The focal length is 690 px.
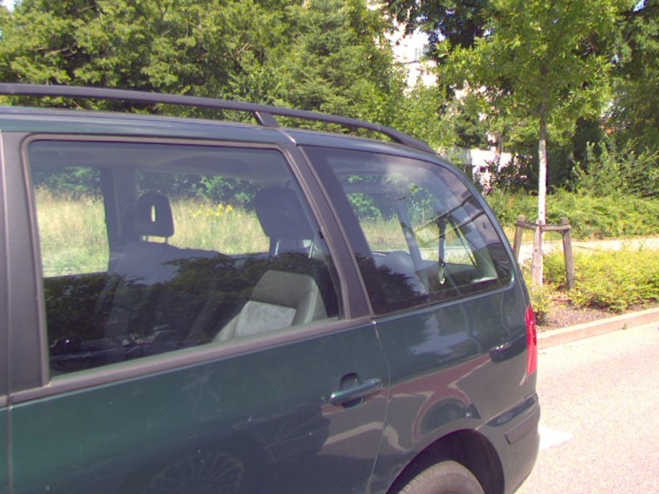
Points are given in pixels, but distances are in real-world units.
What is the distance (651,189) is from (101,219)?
25.5 meters

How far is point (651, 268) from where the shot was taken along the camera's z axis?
31.9 ft

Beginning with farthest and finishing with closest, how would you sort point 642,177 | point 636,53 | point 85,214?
point 636,53
point 642,177
point 85,214

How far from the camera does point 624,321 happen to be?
8401 mm

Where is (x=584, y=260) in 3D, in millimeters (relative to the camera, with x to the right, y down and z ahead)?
(3670, 180, 10032)

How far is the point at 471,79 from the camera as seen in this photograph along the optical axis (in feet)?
29.4

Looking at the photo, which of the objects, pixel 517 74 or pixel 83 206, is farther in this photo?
pixel 517 74

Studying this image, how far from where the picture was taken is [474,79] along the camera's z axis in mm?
9150

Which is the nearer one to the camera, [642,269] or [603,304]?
[603,304]

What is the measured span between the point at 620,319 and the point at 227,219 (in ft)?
24.7

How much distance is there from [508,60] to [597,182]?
1541cm

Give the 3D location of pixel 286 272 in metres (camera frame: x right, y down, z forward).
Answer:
(-0.24, 0.13, 3.71)

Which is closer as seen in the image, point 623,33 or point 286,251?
point 286,251

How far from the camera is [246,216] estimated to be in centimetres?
190

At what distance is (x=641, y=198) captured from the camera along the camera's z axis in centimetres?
2323

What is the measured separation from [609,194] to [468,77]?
14708 mm

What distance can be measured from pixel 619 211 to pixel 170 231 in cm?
2106

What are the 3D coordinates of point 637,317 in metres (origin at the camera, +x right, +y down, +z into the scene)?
(3.77, 0.82, 8.63)

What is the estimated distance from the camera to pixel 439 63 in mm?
8906

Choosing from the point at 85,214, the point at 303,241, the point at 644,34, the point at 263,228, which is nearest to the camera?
the point at 85,214

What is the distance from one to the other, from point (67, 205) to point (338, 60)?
19249 mm

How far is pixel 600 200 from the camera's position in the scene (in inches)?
855

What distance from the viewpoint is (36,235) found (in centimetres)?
177
